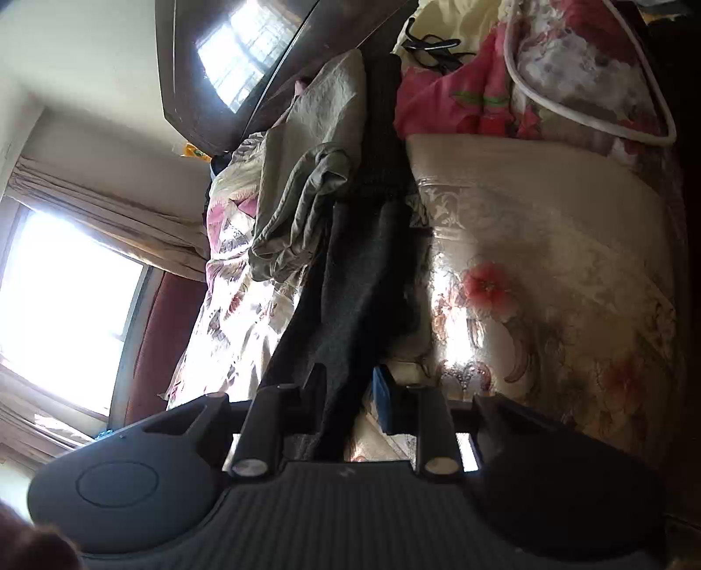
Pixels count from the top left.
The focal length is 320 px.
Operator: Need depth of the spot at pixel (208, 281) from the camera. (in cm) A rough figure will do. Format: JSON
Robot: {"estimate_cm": 101}
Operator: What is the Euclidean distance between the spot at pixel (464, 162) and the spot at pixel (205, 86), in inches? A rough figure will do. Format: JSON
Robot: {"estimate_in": 39}
